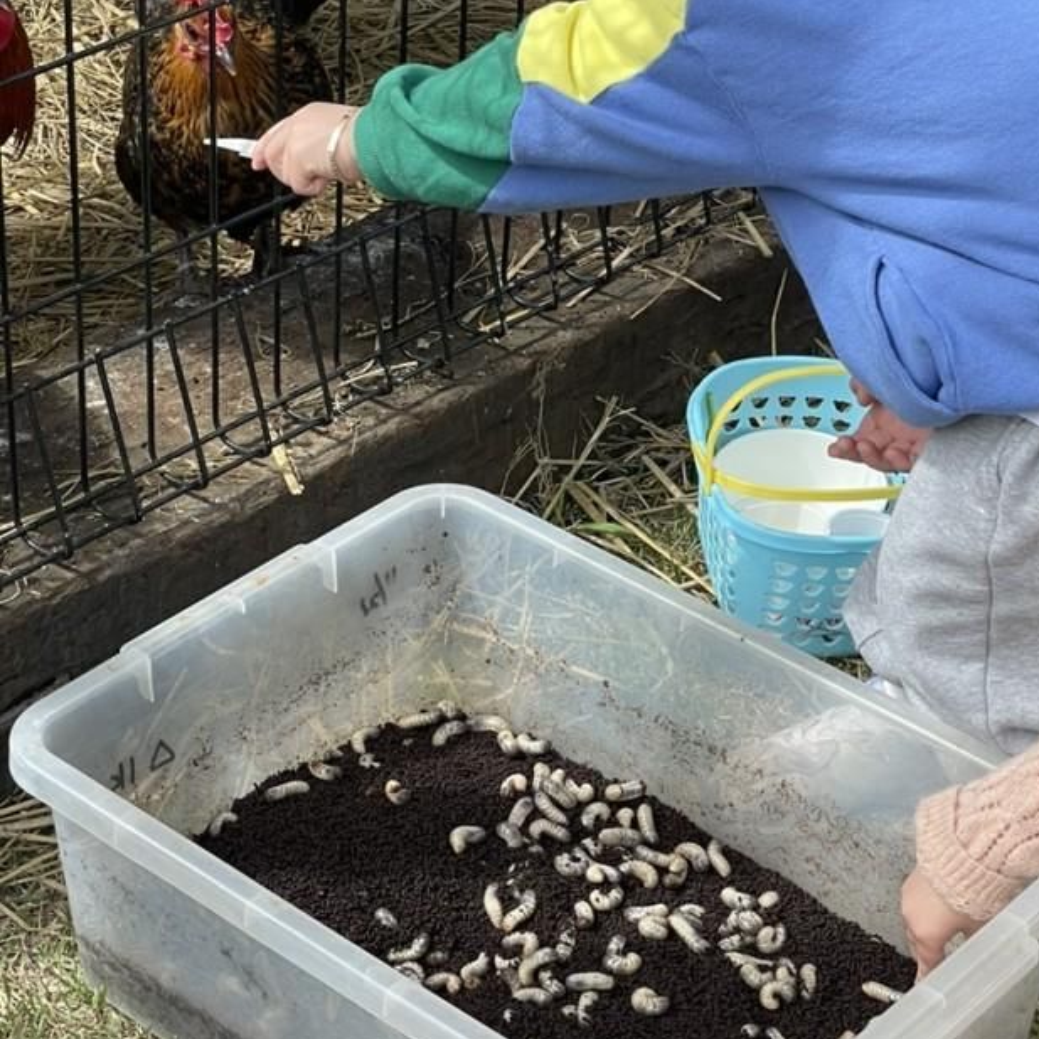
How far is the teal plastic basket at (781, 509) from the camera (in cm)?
286.3
